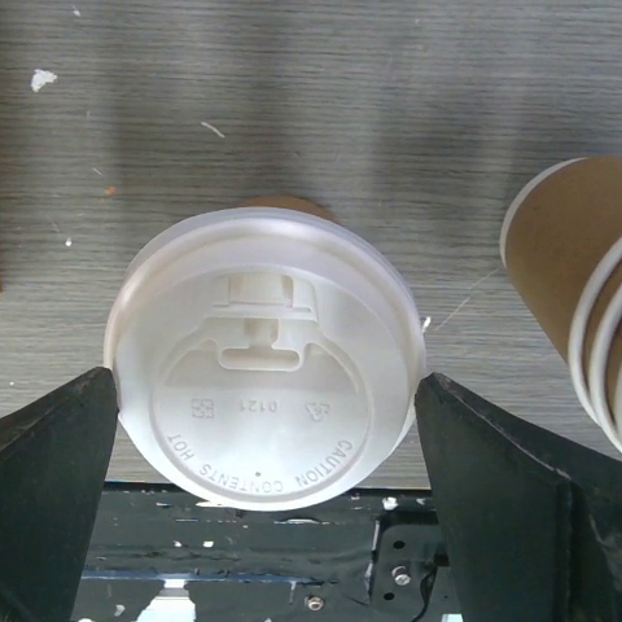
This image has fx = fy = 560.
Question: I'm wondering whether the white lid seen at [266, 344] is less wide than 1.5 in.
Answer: No

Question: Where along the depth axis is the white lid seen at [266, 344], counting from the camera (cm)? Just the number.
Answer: 13.3

